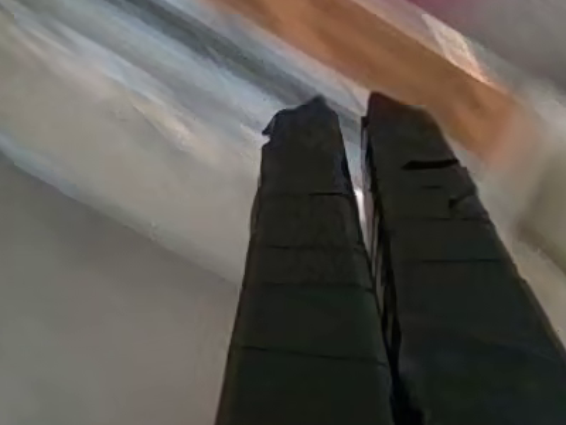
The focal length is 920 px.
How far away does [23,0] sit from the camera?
1.703 ft

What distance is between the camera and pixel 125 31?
52.5cm

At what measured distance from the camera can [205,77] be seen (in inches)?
20.95

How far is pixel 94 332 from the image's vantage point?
3.335 feet

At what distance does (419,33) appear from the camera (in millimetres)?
495

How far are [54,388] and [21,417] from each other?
46 mm

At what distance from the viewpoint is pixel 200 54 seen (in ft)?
1.723

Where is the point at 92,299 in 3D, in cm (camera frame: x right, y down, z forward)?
(-20.9, 9.5, 101.4)

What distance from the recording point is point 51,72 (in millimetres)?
535

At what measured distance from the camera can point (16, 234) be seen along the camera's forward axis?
997mm

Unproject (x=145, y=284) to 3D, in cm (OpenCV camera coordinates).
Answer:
(-15.3, 7.8, 102.2)

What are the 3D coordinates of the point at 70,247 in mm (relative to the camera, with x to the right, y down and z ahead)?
(-233, 37, 1007)

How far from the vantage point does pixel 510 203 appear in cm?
50.0
